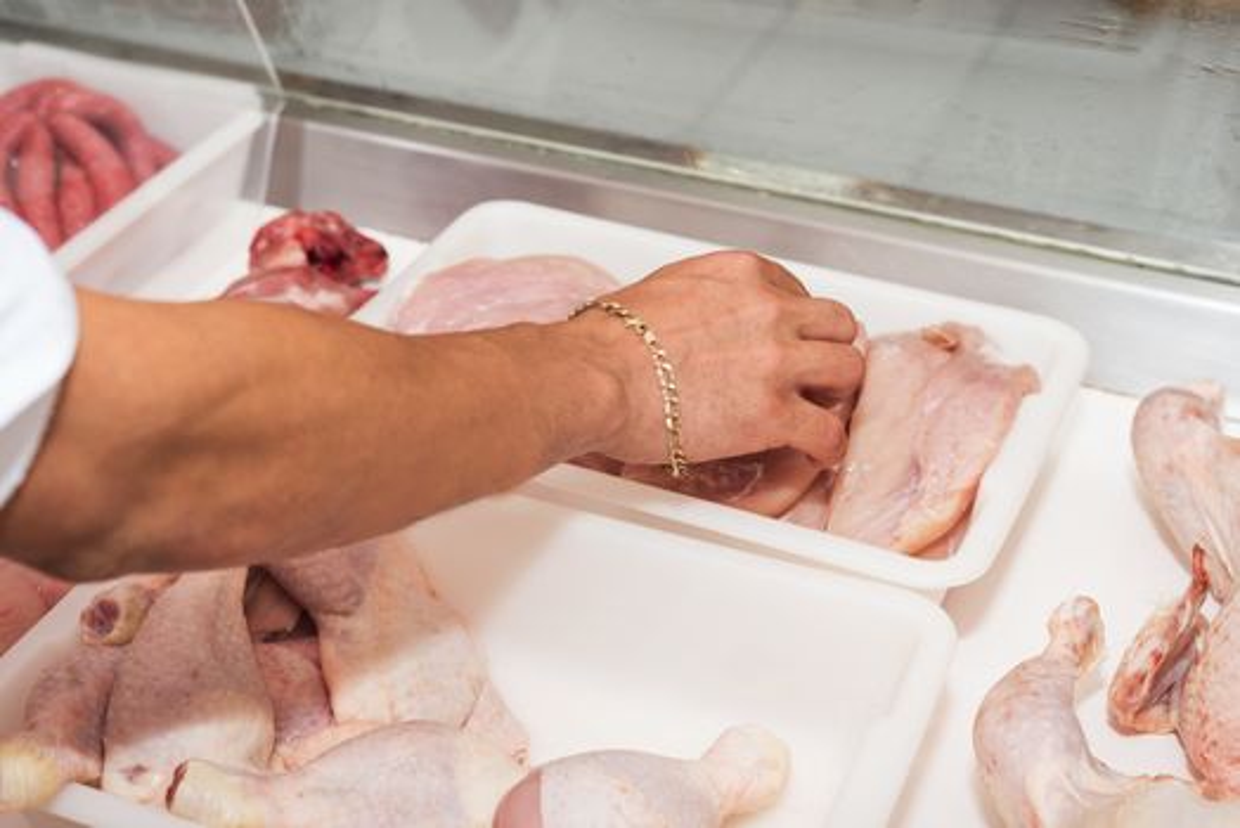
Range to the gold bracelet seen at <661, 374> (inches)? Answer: 34.5 inches
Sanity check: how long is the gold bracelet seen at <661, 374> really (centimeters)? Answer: 6.7 centimeters
